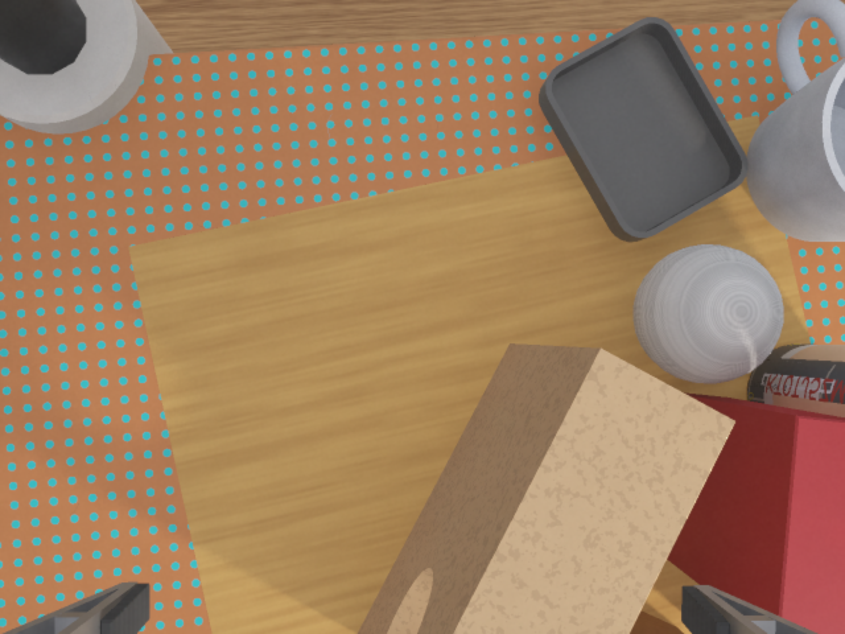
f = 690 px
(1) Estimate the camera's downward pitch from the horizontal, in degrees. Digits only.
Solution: 86
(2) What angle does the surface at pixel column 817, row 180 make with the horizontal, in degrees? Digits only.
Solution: 88
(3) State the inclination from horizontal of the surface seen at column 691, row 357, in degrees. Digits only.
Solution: 52
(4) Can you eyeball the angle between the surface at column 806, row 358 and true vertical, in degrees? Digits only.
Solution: 0
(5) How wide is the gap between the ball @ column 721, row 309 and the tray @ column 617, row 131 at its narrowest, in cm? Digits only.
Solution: 1.4
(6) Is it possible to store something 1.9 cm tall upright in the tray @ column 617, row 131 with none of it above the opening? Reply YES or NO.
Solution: NO
